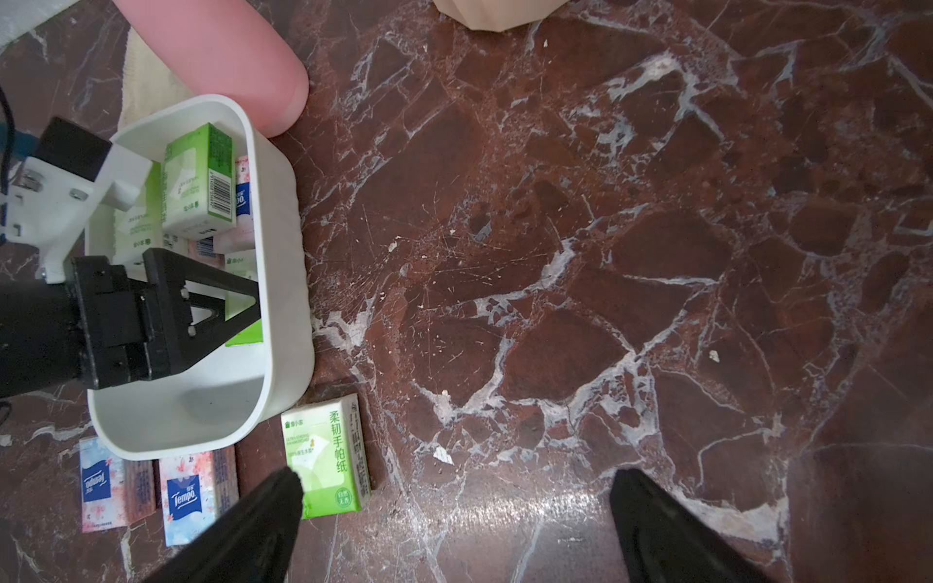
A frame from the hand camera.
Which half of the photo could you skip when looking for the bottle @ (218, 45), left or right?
right
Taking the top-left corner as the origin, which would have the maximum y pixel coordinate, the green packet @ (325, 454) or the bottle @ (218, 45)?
the green packet
